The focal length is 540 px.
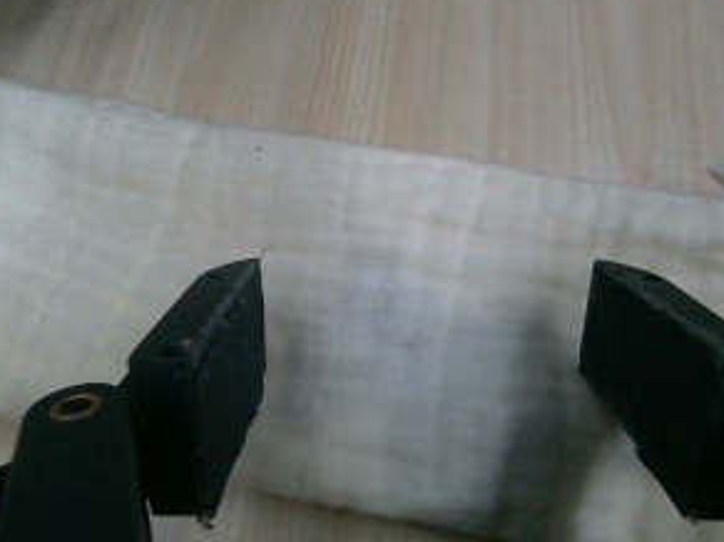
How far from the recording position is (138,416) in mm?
66

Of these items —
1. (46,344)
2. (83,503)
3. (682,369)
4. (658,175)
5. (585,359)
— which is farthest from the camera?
(658,175)

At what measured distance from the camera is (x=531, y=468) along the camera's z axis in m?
0.110

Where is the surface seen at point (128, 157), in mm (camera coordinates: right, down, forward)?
(-60, -29, 140)

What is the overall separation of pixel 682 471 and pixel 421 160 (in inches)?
3.65

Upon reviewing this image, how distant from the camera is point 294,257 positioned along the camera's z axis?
0.129 meters

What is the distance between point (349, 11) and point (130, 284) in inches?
3.96

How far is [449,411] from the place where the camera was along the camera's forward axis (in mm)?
116

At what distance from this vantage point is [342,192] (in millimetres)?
136

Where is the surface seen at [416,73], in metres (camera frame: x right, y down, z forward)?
(0.015, -0.056, 0.151)

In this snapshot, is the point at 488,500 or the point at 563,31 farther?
the point at 563,31

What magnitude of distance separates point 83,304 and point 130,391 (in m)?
0.068

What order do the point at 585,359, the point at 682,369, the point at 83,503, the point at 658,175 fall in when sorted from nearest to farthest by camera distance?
the point at 83,503 → the point at 682,369 → the point at 585,359 → the point at 658,175

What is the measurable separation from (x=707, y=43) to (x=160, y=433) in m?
0.179

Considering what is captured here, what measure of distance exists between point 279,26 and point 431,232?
0.079m

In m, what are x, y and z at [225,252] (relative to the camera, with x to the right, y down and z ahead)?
(-0.033, -0.004, 0.130)

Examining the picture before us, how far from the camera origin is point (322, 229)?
13.2 cm

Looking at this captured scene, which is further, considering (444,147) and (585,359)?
(444,147)

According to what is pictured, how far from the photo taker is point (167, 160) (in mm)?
140

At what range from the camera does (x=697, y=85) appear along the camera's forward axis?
0.494 ft

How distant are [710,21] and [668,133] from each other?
0.157 ft

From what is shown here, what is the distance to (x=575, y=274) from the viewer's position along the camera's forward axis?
0.128 meters

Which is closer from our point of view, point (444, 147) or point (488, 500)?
point (488, 500)
